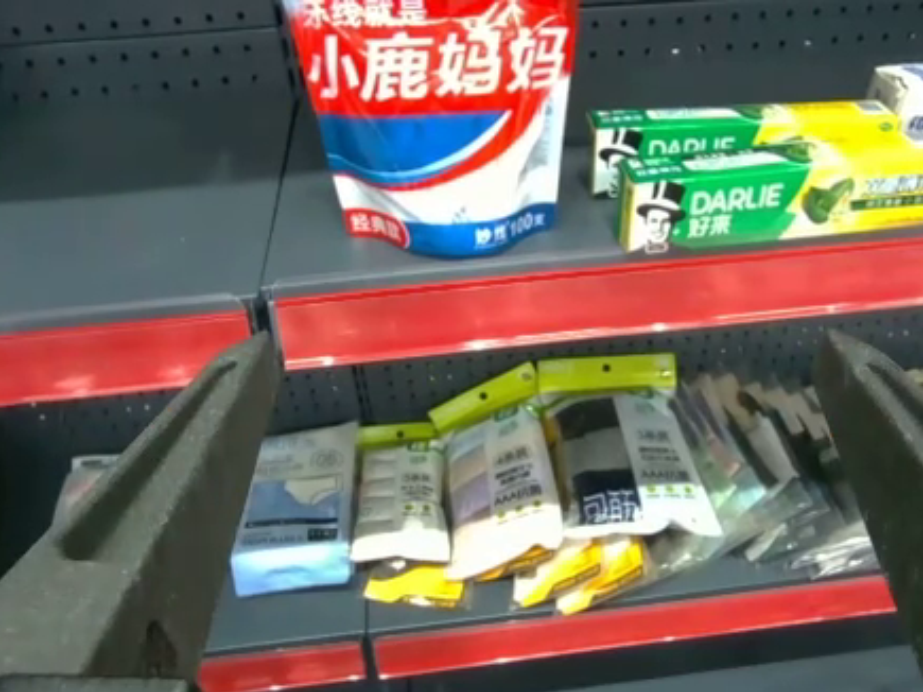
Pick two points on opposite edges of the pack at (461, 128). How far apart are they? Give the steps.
Physical size ≈ 12.9 cm
Edge pixels: (321, 128), (563, 128)
Apparent size = 563 − 321 = 242 px
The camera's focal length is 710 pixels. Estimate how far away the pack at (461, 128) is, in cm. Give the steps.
Distance from the camera = focal length × physical size ÷ apparent size = 710 × 12.9 ÷ 242 = 37.8 cm
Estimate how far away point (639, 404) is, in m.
0.766
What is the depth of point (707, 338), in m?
0.850
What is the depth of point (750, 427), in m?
0.812
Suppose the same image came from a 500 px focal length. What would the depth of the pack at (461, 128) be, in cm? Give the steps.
Distance from the camera = focal length × physical size ÷ apparent size = 500 × 12.9 ÷ 242 = 26.7 cm
